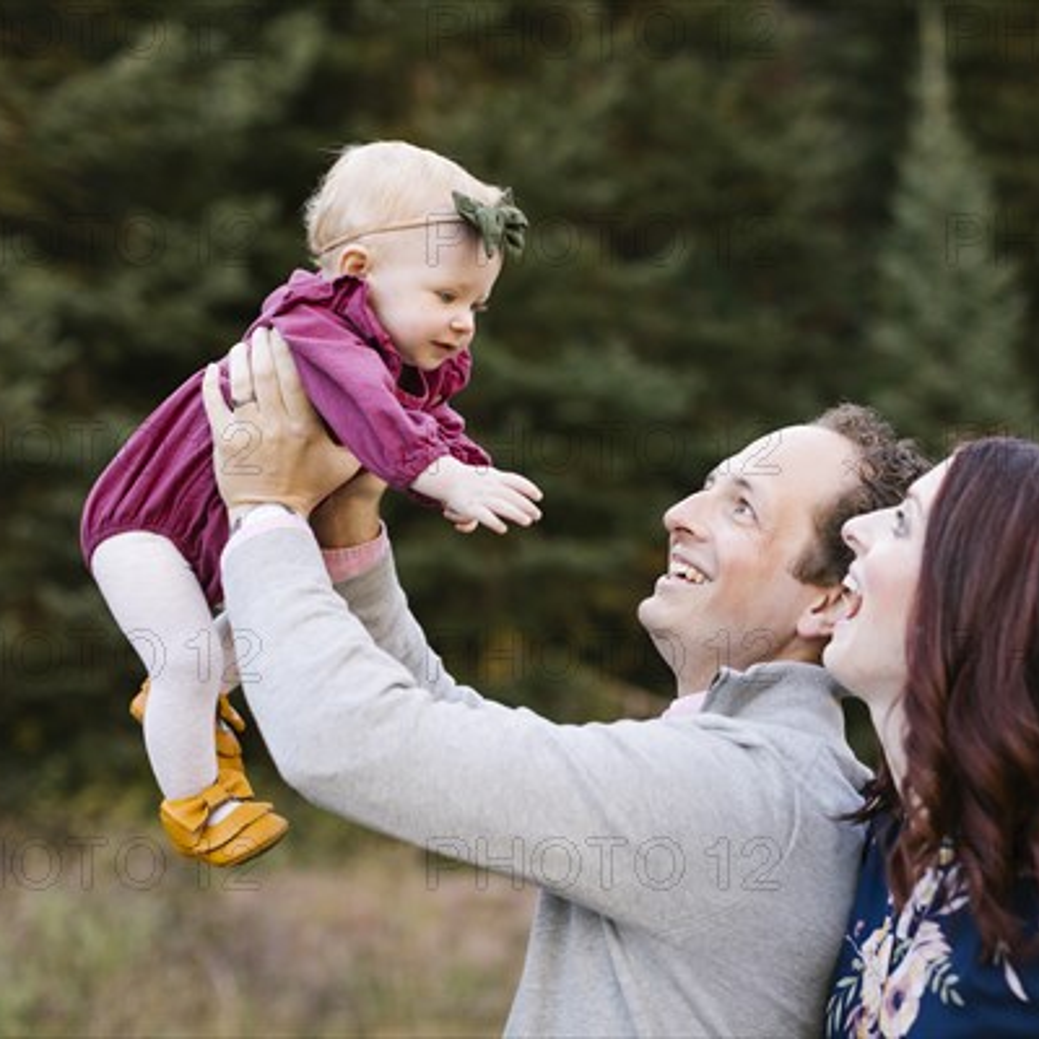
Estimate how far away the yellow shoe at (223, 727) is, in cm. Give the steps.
Opposite edges: (135, 694), (247, 775)
Physical size parallel to the image plane ~ 23.7 cm
Apparent size = sqrt((247 - 135)**2 + (775 - 694)**2) = 138 px
Focal length ~ 1700 px
Distance = focal length * physical size / apparent size = 1700 * 23.7 / 138 = 292.0 cm
